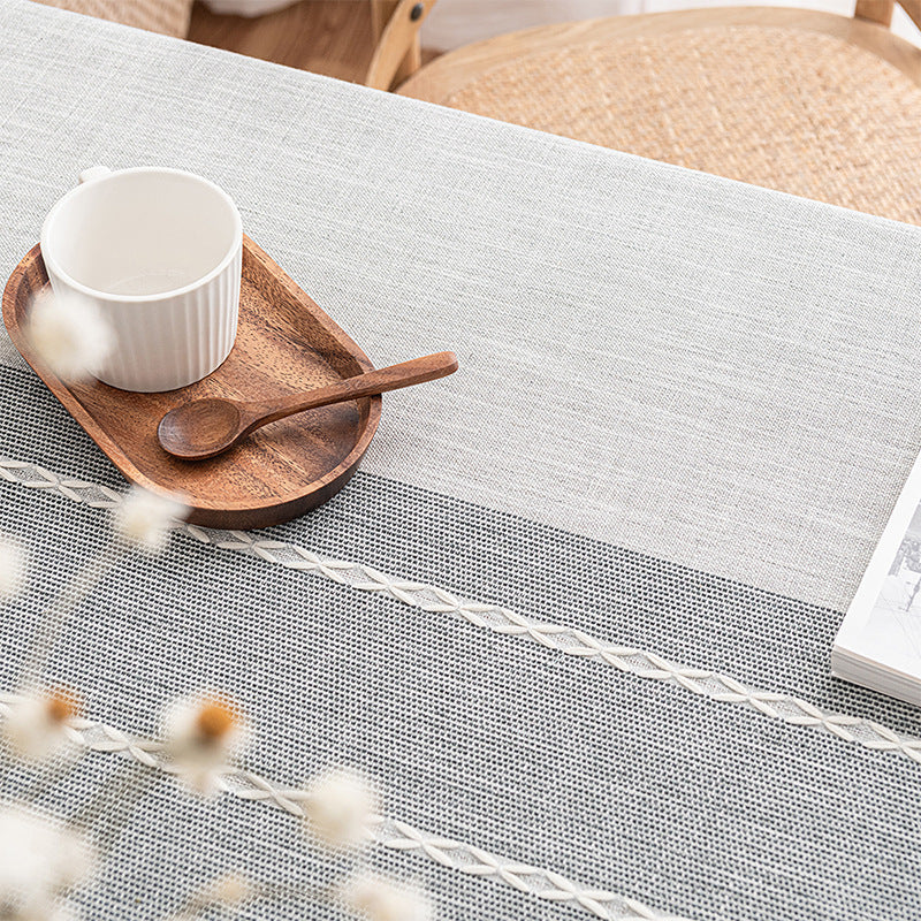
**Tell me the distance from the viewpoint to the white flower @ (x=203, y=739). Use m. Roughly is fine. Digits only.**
0.48

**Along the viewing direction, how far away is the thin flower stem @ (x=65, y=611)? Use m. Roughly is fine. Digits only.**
0.66

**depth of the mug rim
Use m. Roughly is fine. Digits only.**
0.67

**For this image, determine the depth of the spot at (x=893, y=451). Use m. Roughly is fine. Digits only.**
0.72

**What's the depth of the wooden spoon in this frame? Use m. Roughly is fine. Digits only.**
0.69

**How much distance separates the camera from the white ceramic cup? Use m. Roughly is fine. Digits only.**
0.73

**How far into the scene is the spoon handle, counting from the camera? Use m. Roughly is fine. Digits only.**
0.70

